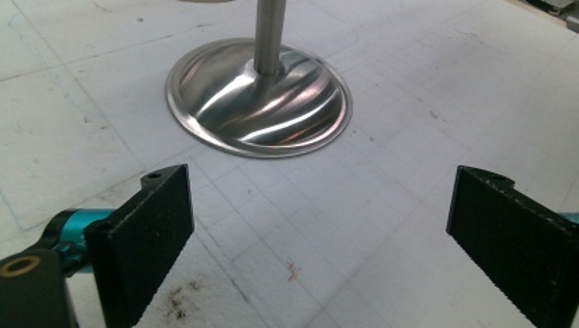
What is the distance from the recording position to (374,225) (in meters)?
0.184

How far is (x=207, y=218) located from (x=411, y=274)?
119 mm

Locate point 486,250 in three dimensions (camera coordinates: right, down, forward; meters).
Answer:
(0.055, 0.024, 0.083)

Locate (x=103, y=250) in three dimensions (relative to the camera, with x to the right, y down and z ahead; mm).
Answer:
(-35, 16, 57)

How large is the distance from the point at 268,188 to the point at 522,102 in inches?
11.07

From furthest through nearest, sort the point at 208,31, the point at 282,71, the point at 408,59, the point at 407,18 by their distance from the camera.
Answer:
the point at 407,18
the point at 408,59
the point at 208,31
the point at 282,71

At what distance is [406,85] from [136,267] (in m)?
0.280

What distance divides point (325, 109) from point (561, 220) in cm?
18.6

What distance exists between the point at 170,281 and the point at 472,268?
6.64 inches

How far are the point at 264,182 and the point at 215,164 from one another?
34mm

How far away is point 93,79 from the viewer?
0.225 metres

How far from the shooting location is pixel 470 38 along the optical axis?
372 mm

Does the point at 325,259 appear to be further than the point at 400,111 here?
No

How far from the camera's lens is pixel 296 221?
0.177 metres

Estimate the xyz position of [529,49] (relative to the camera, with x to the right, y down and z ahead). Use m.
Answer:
(0.307, -0.147, 0.381)

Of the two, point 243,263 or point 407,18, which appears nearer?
point 243,263

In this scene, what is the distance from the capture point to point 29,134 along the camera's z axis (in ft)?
0.613

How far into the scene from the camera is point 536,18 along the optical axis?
17.88 inches

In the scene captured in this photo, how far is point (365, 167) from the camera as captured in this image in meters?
0.212

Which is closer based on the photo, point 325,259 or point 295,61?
point 325,259

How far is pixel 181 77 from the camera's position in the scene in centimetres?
23.7

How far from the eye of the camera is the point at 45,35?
24.8 cm

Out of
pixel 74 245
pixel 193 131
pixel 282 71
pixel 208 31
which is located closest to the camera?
pixel 74 245
